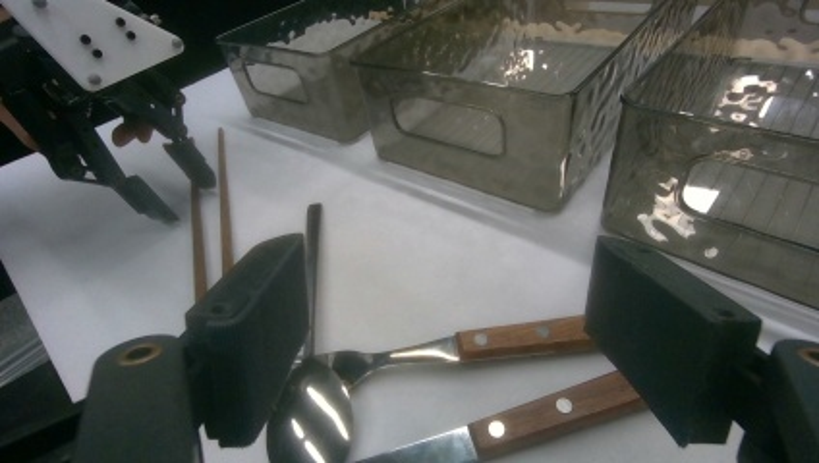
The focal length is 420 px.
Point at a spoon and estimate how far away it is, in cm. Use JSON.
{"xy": [311, 419], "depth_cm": 17.8}
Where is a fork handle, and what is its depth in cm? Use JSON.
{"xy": [553, 336], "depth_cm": 17.9}
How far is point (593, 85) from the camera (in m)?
0.214
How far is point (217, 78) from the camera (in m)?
0.522
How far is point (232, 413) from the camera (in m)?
0.067
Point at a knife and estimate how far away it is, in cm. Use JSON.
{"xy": [597, 400], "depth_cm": 15.8}
